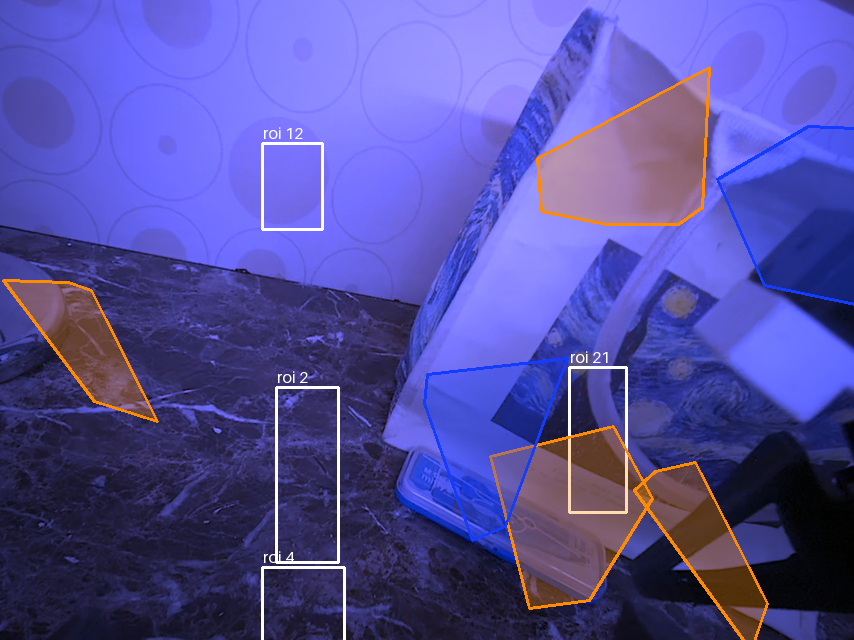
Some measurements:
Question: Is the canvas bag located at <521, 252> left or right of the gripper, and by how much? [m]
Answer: right by 0.10

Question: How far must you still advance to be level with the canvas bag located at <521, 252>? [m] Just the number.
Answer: 0.24

